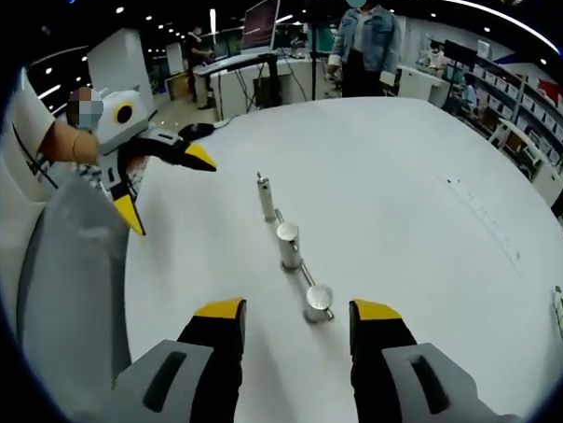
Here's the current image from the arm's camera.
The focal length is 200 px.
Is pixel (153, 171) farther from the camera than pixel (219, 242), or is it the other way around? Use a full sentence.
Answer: Of the pair pixel (153, 171) and pixel (219, 242), the one farther out is pixel (153, 171).
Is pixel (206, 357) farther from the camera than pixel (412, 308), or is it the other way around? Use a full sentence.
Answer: Of the pair pixel (206, 357) and pixel (412, 308), the one farther out is pixel (412, 308).
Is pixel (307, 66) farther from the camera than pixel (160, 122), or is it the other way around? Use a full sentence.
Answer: Of the pair pixel (307, 66) and pixel (160, 122), the one farther out is pixel (160, 122).
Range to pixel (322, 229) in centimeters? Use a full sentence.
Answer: The camera sees pixel (322, 229) at a depth of 24.2 cm.
